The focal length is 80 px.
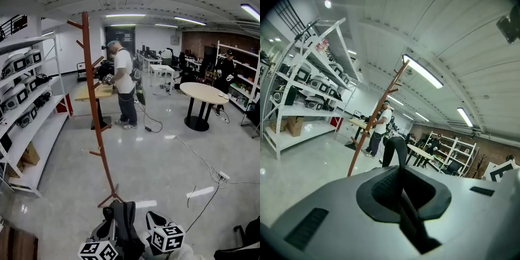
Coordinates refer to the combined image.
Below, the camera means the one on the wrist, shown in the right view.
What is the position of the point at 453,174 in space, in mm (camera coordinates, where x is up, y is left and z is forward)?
(-1690, -2314, 2034)

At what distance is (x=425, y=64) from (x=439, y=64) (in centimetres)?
43.3

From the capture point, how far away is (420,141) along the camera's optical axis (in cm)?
493.8

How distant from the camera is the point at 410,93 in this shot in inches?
118.80

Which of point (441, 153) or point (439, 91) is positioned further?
point (441, 153)

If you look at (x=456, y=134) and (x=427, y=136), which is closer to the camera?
(x=456, y=134)

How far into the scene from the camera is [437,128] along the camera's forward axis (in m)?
4.662

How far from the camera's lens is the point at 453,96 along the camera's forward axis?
6.128 ft

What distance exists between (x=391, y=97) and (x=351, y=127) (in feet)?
8.823

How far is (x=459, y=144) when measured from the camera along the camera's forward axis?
3.009 metres

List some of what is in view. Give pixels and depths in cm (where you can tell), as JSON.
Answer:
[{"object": "coat rack", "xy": [369, 125], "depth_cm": 58.0}, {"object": "black backpack strap", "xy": [398, 150]}]

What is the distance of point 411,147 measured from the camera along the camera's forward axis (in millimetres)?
2412

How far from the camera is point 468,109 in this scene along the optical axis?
1.824 metres

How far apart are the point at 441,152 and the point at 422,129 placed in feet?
7.276

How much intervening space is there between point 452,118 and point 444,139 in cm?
145.0

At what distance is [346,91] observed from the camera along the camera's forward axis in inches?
185.13

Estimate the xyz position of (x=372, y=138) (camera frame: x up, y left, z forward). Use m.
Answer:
(-0.241, 0.464, 2.073)

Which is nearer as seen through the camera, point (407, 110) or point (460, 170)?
point (460, 170)
